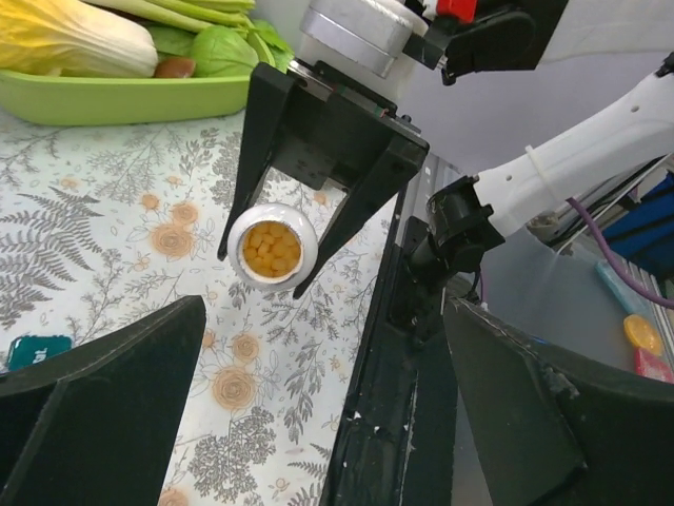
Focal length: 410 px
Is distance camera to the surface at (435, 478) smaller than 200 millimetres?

no

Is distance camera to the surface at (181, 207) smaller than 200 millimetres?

no

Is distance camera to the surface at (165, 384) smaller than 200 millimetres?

yes

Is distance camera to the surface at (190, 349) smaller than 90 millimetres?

no

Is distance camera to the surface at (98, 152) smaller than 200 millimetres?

no

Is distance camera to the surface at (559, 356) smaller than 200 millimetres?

yes

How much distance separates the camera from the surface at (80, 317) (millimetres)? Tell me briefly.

About 360 millimetres.

